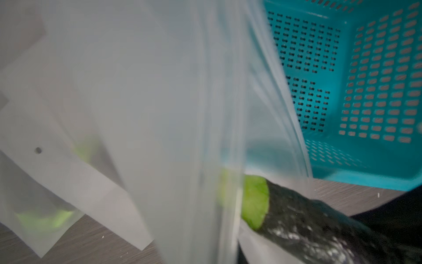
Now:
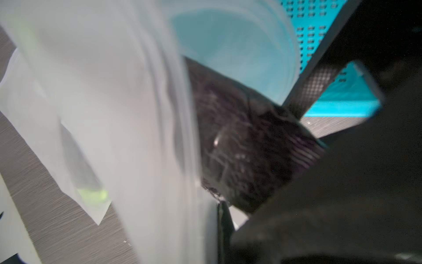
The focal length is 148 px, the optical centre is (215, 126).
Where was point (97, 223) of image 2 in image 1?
[40, 254]
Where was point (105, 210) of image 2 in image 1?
[58, 236]
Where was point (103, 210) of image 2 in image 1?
[55, 237]
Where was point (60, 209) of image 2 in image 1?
out of view
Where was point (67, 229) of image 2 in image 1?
out of view
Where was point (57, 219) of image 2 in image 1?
out of view
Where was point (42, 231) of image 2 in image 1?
out of view
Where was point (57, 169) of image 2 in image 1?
out of view
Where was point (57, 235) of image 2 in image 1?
out of view
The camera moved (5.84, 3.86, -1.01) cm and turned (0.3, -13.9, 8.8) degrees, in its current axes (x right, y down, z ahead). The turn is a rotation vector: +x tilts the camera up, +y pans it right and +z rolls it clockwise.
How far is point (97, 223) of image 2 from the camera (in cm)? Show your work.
In image 1: (40, 254)
Lens distortion: small, but non-square pixels can throw off triangulation
Depth ≈ 28.6 cm
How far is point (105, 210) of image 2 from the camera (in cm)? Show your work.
In image 1: (58, 236)
Lens distortion: small, but non-square pixels can throw off triangulation
Depth ≈ 27.6 cm
